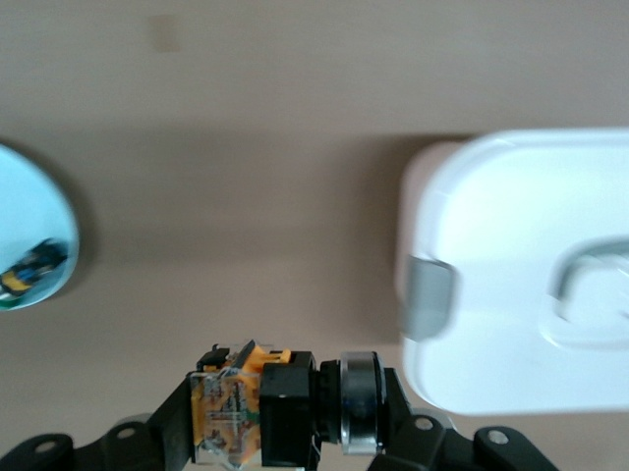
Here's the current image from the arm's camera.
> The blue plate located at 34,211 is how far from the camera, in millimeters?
386
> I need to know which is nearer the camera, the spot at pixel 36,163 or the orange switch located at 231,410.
orange switch located at 231,410
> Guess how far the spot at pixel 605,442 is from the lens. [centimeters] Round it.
57
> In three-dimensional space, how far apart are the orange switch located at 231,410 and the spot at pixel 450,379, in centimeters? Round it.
23
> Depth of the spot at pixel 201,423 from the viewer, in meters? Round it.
0.13
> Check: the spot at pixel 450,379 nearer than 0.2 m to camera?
No.
